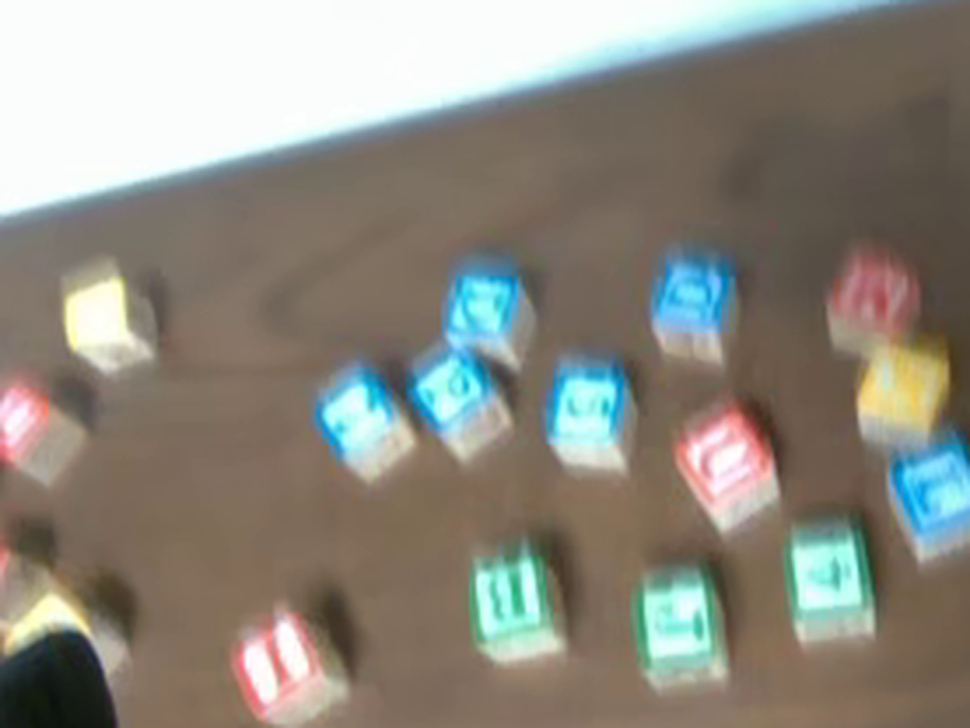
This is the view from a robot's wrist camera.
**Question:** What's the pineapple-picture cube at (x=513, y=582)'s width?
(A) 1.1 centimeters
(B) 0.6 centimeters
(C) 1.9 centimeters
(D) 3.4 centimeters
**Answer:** D

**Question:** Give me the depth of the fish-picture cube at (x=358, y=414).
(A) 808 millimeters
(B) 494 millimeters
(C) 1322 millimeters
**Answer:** B

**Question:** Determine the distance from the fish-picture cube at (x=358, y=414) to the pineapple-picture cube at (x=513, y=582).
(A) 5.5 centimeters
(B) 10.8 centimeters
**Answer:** B

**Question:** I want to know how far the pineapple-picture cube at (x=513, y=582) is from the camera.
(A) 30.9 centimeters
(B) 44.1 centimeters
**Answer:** B

